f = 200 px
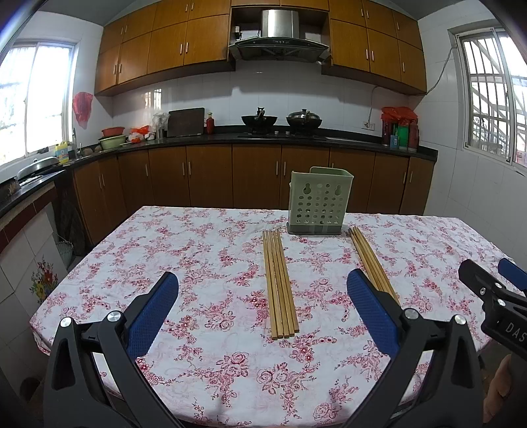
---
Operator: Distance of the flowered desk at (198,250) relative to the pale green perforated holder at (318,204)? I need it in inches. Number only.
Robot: 10.4
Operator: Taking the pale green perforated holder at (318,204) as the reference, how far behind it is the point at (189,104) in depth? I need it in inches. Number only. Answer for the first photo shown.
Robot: 55.1
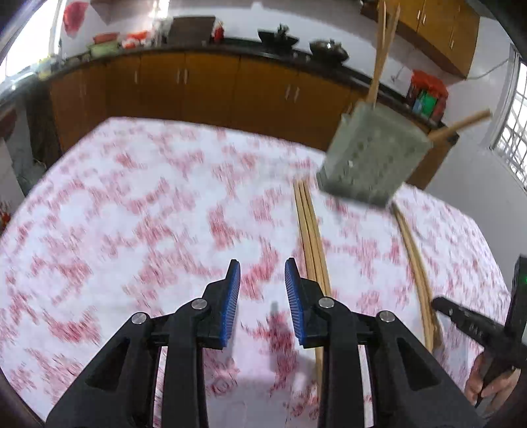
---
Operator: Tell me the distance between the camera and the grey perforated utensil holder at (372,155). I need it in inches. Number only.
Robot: 9.1
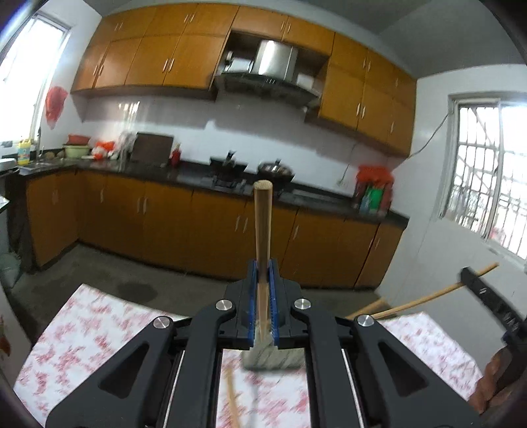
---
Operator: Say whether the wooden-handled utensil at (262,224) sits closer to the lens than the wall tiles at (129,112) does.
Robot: yes
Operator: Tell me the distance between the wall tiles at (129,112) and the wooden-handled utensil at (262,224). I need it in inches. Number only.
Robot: 88.9
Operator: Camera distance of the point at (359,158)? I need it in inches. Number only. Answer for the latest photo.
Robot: 77.5
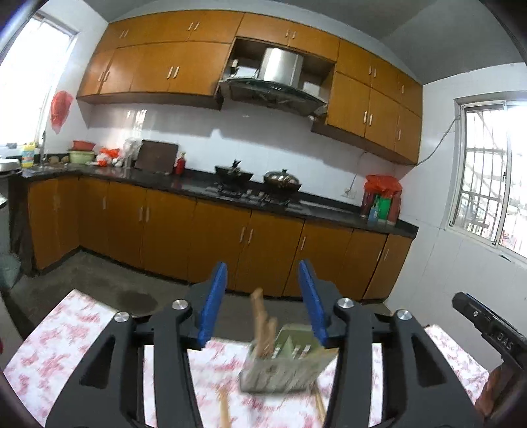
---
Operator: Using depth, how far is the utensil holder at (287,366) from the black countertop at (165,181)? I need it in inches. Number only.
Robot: 57.1
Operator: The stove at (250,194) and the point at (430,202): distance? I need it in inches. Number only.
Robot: 63.7
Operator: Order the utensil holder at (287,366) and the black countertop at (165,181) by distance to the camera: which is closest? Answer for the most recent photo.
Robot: utensil holder
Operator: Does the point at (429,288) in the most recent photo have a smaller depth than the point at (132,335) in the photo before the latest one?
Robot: no
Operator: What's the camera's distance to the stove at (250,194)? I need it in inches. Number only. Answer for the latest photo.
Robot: 59.0
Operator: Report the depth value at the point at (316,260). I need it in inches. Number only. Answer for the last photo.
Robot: 57.8
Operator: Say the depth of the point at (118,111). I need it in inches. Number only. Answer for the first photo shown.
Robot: 71.4
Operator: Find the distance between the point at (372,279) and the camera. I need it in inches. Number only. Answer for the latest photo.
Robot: 62.0
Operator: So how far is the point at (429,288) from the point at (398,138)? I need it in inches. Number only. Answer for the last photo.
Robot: 54.3
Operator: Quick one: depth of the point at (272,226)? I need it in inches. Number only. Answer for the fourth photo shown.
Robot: 54.4
